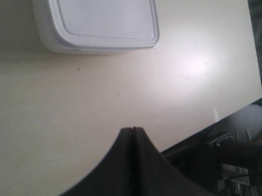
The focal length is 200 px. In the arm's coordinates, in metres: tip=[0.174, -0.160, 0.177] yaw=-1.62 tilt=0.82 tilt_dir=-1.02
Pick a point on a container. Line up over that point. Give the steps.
Container: pixel (98, 24)
Spot straight below the gripper: (33, 120)
Gap right in the picture ~ 0.059 m
Gap up in the picture ~ 0.126 m
Picture right, in the arm's axes = (cos(yaw), sin(yaw)) = (cos(-1.62), sin(-1.62)) = (-0.049, -0.999)
Picture up, in the arm's axes = (-sin(yaw), cos(yaw)) = (0.999, -0.049)
Move = gap right * picture right + gap up * picture up = 0.059 * (-0.049, -0.999) + 0.126 * (0.999, -0.049) = (0.123, -0.065) m
Goal = tip + move = (0.174, -0.160) + (0.123, -0.065) = (0.297, -0.225) m
Length of the move = sqrt(0.123**2 + (-0.065)**2) = 0.139 m
Already lined up (within 0.02 m)? 0.139 >= 0.02, so no
